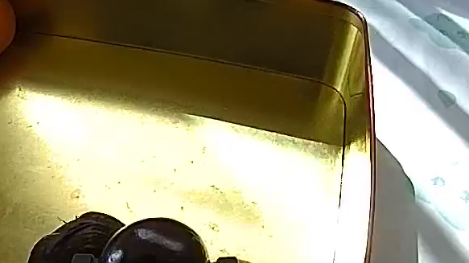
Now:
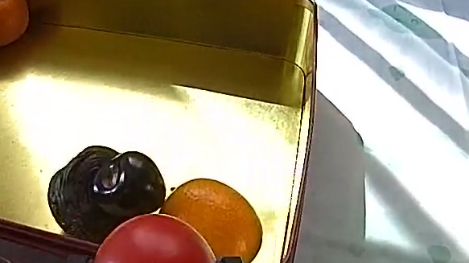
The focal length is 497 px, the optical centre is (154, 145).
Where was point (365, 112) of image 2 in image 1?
[412, 149]
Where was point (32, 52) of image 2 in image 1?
[22, 68]
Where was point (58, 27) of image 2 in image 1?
[52, 38]
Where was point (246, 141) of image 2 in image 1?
[277, 191]
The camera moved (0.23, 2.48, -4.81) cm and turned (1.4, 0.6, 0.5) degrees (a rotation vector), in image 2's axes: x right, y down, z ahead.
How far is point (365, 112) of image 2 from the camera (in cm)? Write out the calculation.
In image 1: (412, 149)
Lens distortion: too large to triangulate
Depth ≈ 25.9 cm
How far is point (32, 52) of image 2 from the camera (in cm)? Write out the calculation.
In image 1: (22, 68)
Lens distortion: too large to triangulate
Depth ≈ 30.0 cm
